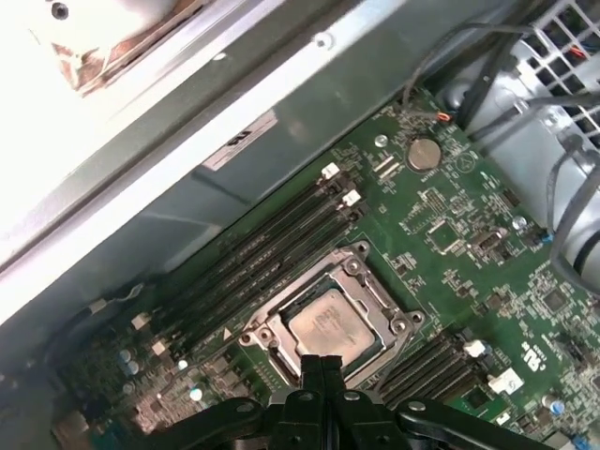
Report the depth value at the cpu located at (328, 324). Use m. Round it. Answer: 0.23 meters
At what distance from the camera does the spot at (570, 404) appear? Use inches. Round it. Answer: 9 inches
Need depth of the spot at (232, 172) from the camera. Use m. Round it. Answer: 0.15 meters
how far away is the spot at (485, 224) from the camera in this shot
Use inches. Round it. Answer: 9 inches
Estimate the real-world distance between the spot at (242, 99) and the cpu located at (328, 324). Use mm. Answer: 167 millimeters
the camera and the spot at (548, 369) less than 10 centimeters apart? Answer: no
